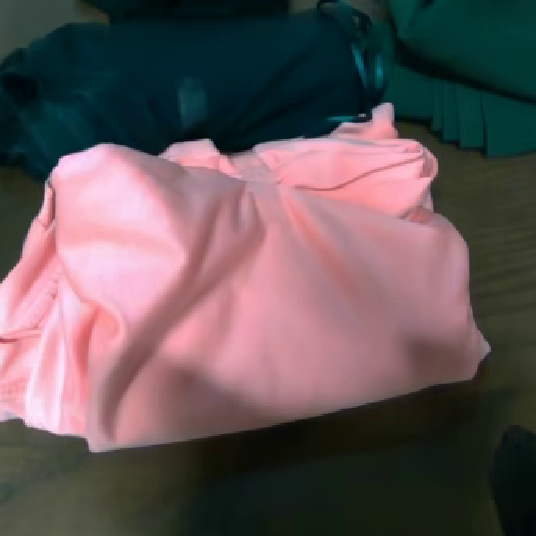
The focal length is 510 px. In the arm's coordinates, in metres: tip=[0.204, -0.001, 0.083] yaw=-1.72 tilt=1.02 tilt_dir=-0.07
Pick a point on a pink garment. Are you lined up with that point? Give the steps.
Pink garment: at (232, 282)
Spot straight below the gripper: (276, 533)
Error right in the picture ≈ -0.005 m
Error up in the picture ≈ 0.056 m
Picture right, in the arm's axes = (cos(yaw), sin(yaw)) = (cos(-1.72), sin(-1.72)) = (-0.149, -0.989)
Picture up, in the arm's axes = (-sin(yaw), cos(yaw)) = (0.989, -0.149)
Move = error right × picture right + error up × picture up = -0.005 × (-0.149, -0.989) + 0.056 × (0.989, -0.149) = (0.056, -0.003) m
Goal = tip + move = (0.204, -0.001) + (0.056, -0.003) = (0.260, -0.004) m
Distance to move = √(0.056² + (-0.003)²) = 0.056 m
Lined up (within 0.02 m)? 0.056 ≥ 0.02, so no
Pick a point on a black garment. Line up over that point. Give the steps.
Black garment: at (183, 86)
Spot straight below the gripper: (276, 533)
Error right in the picture ≈ -0.036 m
Error up in the picture ≈ 0.187 m
Picture right, in the arm's axes = (cos(yaw), sin(yaw)) = (cos(-1.72), sin(-1.72)) = (-0.149, -0.989)
Picture up, in the arm's axes = (-sin(yaw), cos(yaw)) = (0.989, -0.149)
Move = error right × picture right + error up × picture up = -0.036 × (-0.149, -0.989) + 0.187 × (0.989, -0.149) = (0.190, 0.008) m
Goal = tip + move = (0.204, -0.001) + (0.190, 0.008) = (0.394, 0.007) m
Distance to move = √(0.190² + 0.008²) = 0.190 m
Already lined up (within 0.02 m)? 0.190 ≥ 0.02, so no
